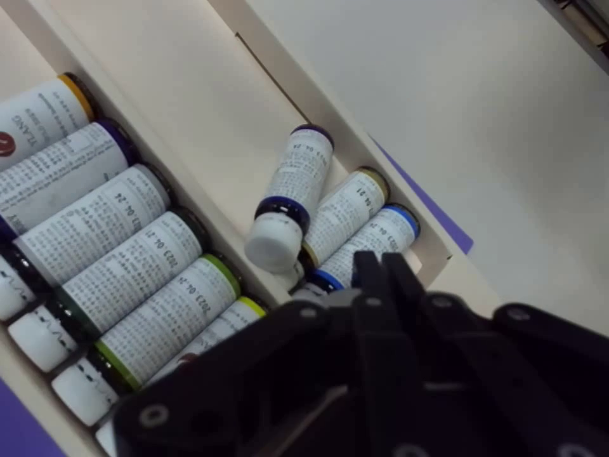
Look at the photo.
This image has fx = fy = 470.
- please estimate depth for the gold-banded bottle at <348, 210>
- 22.2 centimeters
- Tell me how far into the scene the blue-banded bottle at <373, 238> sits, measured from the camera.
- 22.4 centimeters
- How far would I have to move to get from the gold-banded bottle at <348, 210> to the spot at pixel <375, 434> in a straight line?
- 15.5 centimeters
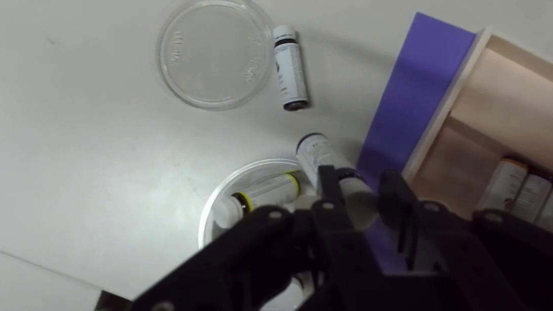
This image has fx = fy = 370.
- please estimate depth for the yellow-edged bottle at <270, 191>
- 30.1 centimeters
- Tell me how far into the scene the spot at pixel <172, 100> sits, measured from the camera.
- 36.7 centimeters
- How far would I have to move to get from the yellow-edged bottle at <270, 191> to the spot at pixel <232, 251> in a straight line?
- 19.9 centimeters
